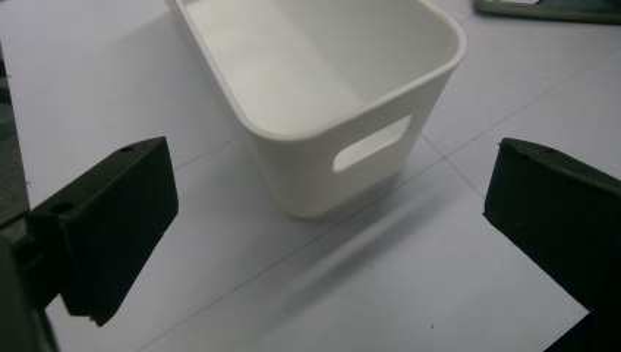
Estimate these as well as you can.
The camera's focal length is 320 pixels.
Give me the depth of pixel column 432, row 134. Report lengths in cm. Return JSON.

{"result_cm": 22}

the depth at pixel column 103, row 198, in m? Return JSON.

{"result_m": 0.06}

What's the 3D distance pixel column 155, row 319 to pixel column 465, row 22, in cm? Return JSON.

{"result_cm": 32}

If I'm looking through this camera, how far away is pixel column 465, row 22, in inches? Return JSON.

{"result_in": 11}

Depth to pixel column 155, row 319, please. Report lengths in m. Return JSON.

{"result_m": 0.17}

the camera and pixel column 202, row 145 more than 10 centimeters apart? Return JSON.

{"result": true}

